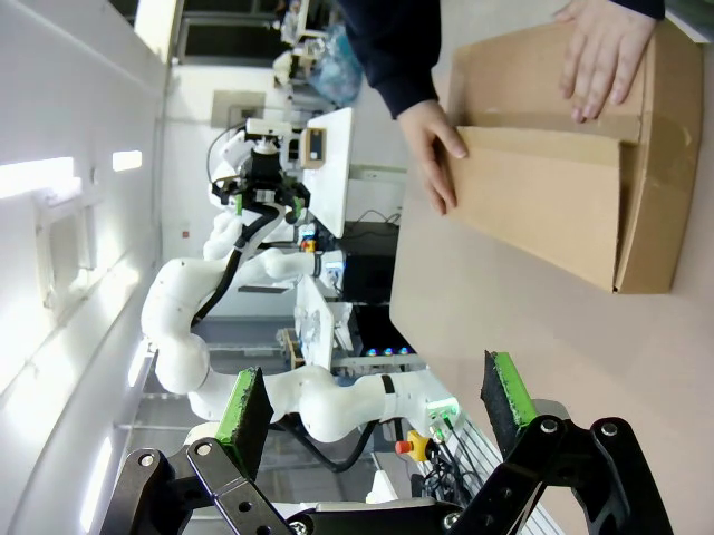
Is the surface at (92, 330) nearer to the camera than the surface at (183, 126), or the other way round?
Answer:
The surface at (92, 330) is nearer.
How far from the camera would you say the surface at (491, 176) is in m?
Answer:
Roughly 0.43 metres from the viewpoint.
How far away does the surface at (160, 107) sit from the point where this was shot in m?
Answer:
That's 5.06 metres.
What's the distance to the surface at (158, 220) from the camera position in m?
Answer:
Close to 5.48 metres.
